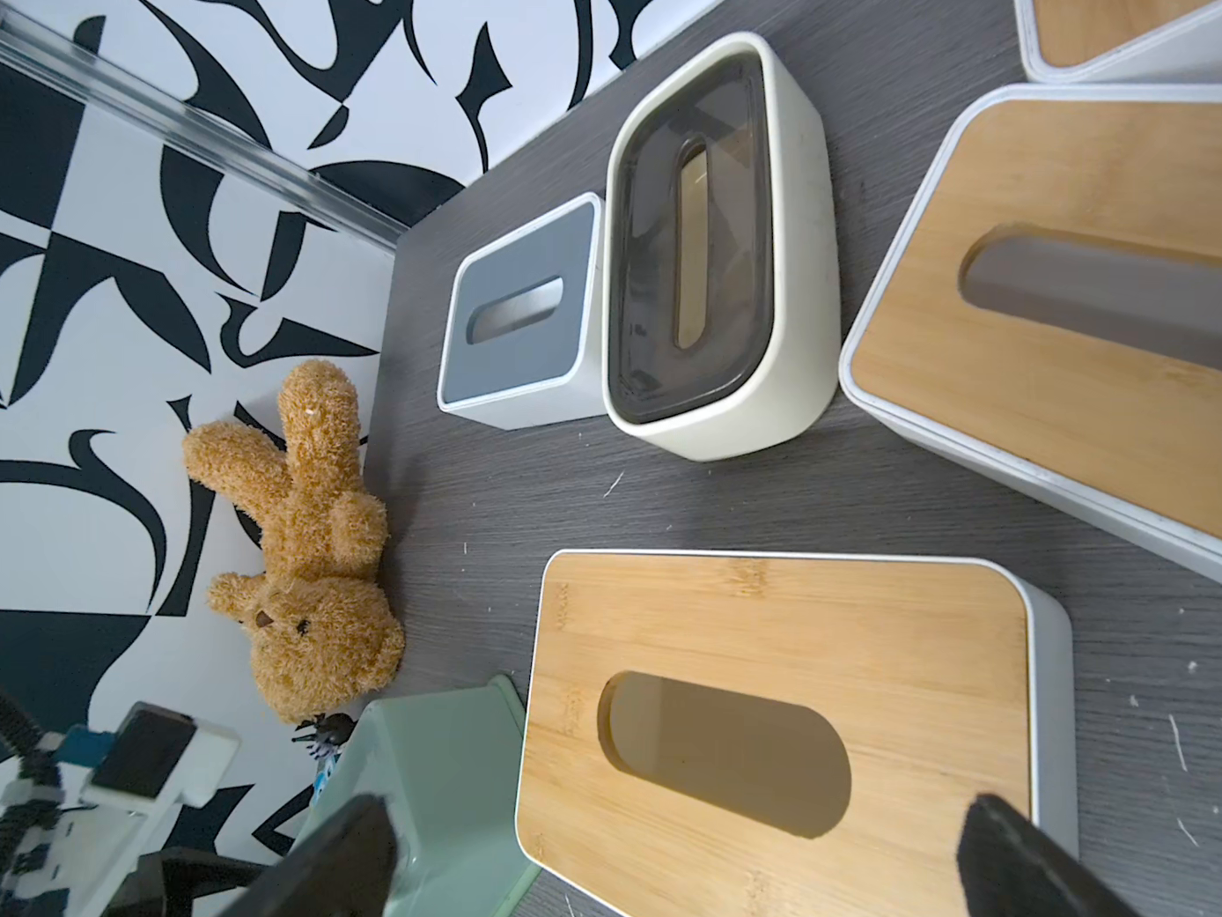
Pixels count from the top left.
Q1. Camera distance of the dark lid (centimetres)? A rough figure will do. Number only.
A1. 31

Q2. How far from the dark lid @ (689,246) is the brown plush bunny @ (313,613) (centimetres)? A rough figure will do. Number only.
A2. 47

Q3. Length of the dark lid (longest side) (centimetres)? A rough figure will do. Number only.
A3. 18

